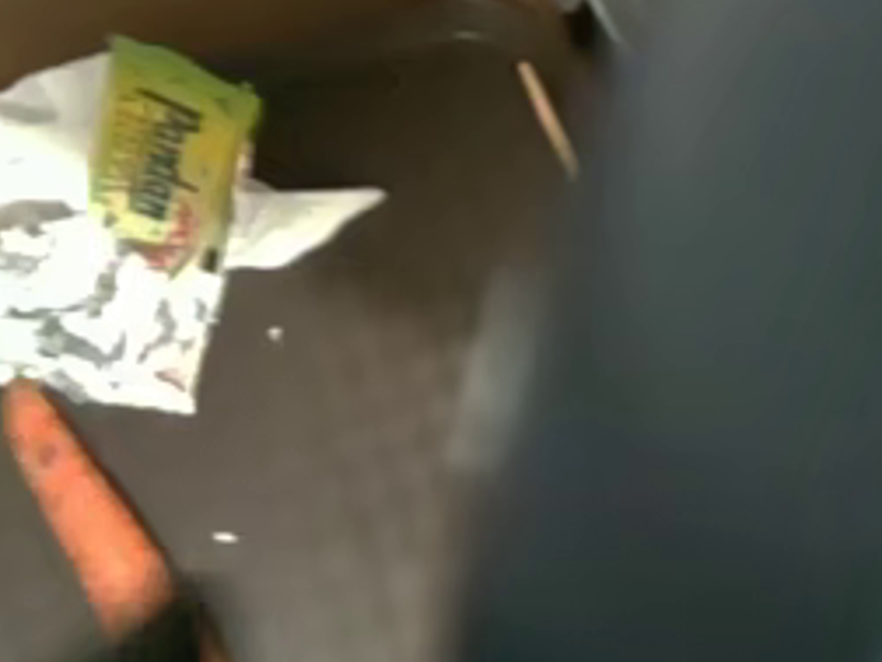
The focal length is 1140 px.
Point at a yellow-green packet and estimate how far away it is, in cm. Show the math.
Location: (180, 117)
Edge pixels: (139, 245), (189, 60)
Size in pixels = sqrt((189 - 139)**2 + (245 - 60)**2) = 192 px
Real size ~ 6.5 cm
Distance = focal length * real size / size in pixels = 1140 * 6.5 / 192 = 38.6 cm
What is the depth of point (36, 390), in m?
0.39
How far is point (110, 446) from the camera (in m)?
0.40
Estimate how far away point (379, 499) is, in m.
0.42
